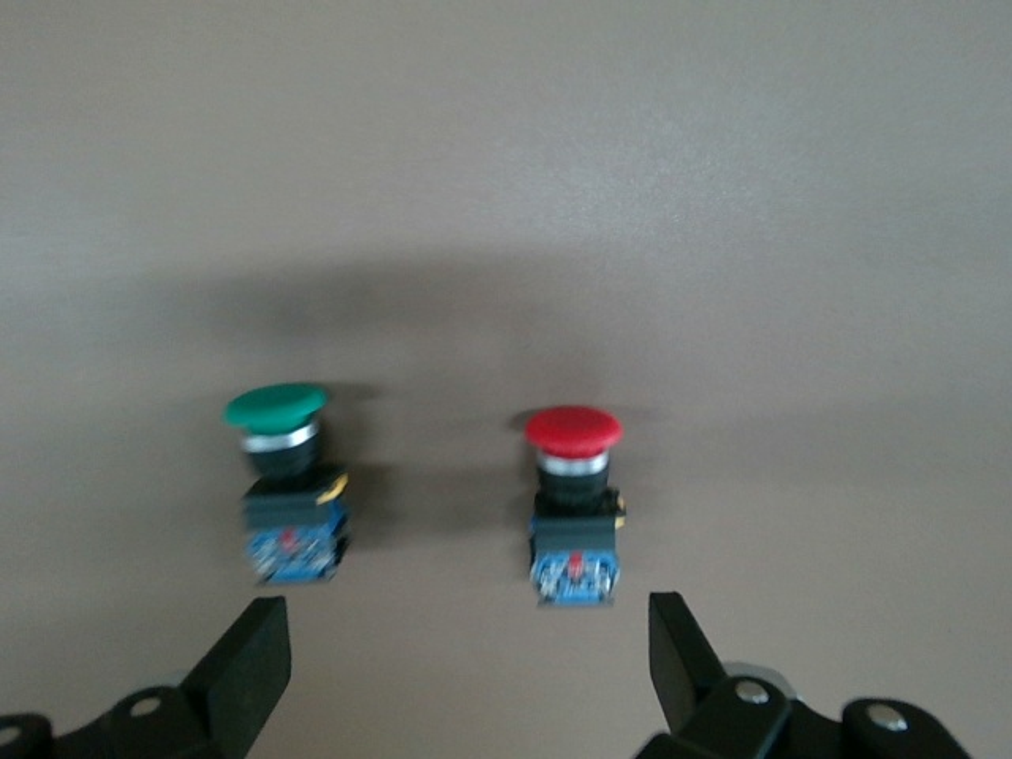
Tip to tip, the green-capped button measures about 3.8cm.
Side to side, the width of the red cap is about 3.9cm.
